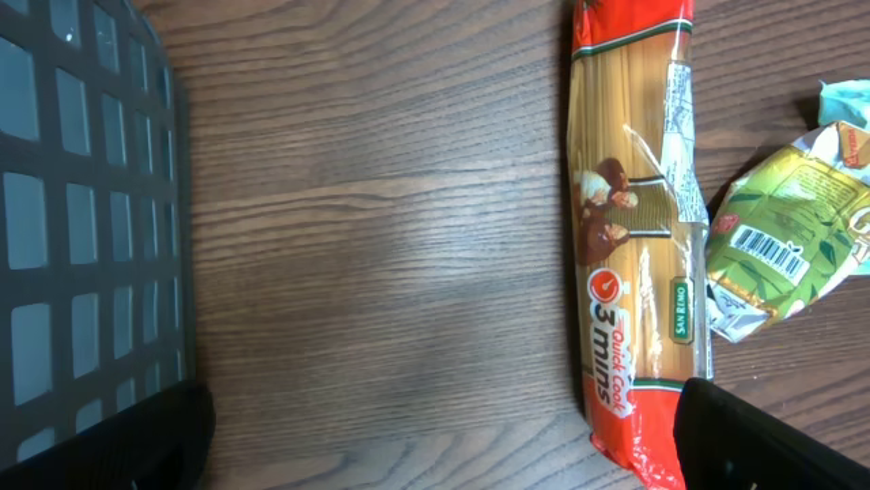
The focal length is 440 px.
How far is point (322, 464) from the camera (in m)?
0.266
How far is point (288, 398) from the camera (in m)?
0.265
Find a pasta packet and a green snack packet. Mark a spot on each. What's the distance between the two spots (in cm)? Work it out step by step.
Pasta packet: at (639, 210), depth ≈ 22.2 cm
Green snack packet: at (790, 233), depth ≈ 23.8 cm
Difference across the image ≈ 9.1 cm
Depth difference = 23.8 - 22.2 = 1.6 cm
Total distance = √(difference across the image² + depth difference²) = √(9.1² + 1.6²) = 9.2 cm
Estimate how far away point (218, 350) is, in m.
0.262
